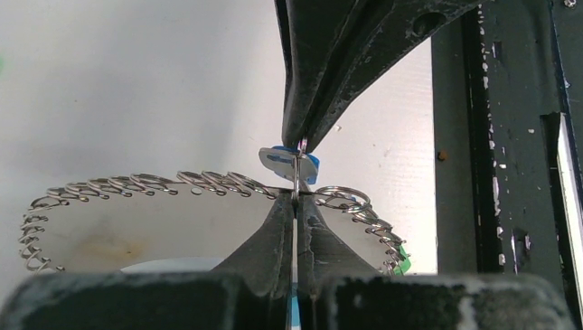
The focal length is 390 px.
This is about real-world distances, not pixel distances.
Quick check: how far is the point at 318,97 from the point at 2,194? About 24.2 cm.
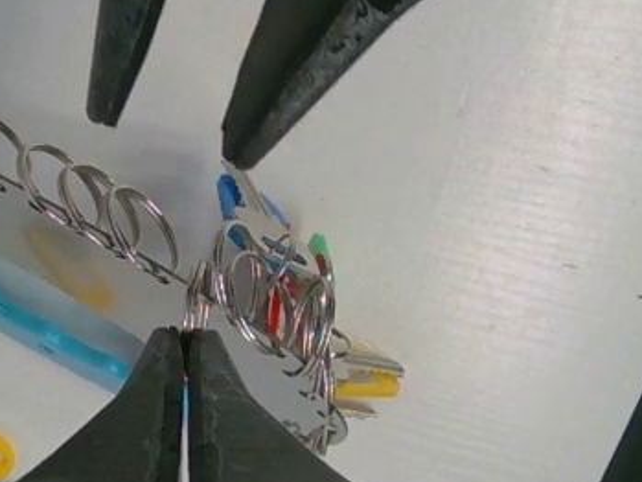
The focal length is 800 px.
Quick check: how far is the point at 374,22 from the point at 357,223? About 16.3 cm.
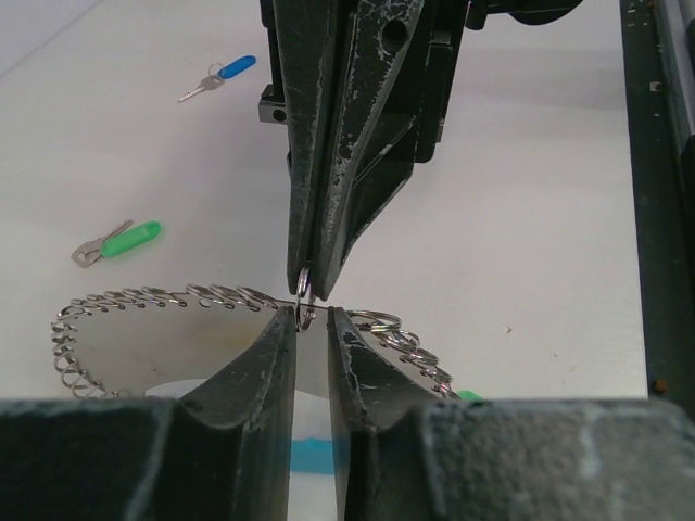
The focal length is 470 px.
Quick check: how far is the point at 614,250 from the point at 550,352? About 9.0 cm.
